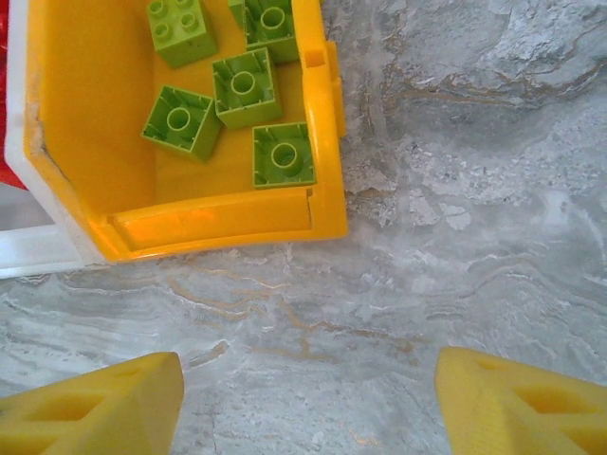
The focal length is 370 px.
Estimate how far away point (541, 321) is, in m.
0.173
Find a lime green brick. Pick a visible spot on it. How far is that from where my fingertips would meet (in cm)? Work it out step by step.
Where the fingertips would meet: pixel (308, 368), depth ≈ 9.3 cm
Lime green brick: pixel (245, 82), depth ≈ 19.8 cm
Forward = object depth - fingertip depth = 19.8 - 9.3 = 10.5 cm
Right of the fingertips ≈ -3.3 cm
Down from the fingertips ≈ -11.3 cm
Distance = √(forward² + right² + down²) = √(10.5² + (-3.3)² + (-11.3)²) = 15.8 cm
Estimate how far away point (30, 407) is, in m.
0.065
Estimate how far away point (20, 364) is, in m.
0.220
